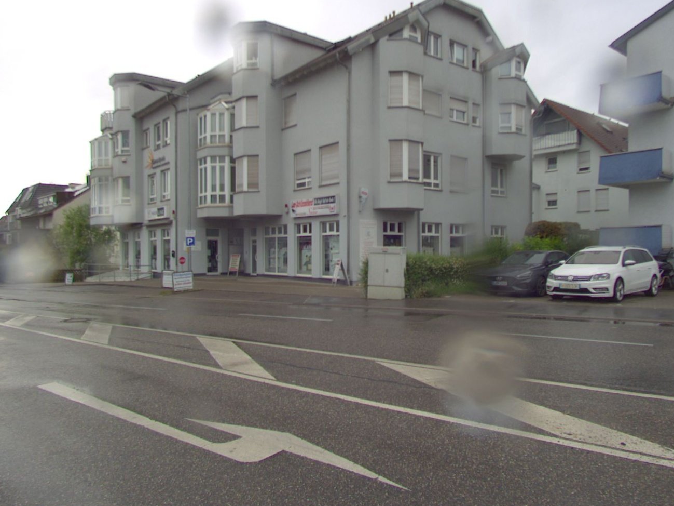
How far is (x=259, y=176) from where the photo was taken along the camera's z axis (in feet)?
81.0

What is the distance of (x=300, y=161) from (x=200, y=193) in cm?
637

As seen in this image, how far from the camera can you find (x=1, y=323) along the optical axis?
41.4ft

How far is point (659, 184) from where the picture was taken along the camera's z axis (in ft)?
63.6

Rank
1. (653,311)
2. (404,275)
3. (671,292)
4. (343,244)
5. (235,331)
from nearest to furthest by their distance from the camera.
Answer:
(235,331)
(653,311)
(404,275)
(671,292)
(343,244)

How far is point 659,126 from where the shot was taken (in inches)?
762

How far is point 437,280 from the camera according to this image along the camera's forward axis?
55.7ft

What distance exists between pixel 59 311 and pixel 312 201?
1116 centimetres

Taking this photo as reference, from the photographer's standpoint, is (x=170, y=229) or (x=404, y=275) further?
(x=170, y=229)

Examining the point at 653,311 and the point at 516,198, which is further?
the point at 516,198

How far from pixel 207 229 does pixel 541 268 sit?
19.1 metres

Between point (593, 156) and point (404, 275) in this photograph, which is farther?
point (593, 156)

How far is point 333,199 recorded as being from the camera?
2210 cm

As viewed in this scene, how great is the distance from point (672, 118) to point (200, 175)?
21077mm

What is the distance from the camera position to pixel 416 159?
71.9 feet

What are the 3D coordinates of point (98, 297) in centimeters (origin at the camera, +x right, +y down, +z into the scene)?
(-1068, 192, 2290)

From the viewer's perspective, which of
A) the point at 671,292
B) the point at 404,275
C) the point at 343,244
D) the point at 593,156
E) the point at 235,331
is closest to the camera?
the point at 235,331

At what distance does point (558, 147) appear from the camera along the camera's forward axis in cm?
3826

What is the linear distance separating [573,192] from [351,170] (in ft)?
77.7

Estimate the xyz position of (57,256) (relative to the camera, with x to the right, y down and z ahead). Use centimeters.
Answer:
(-2532, 32, 4626)

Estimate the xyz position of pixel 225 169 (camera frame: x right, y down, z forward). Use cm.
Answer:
(-570, -413, 2619)

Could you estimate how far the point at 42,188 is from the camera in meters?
70.2

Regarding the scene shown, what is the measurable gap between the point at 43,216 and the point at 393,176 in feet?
157
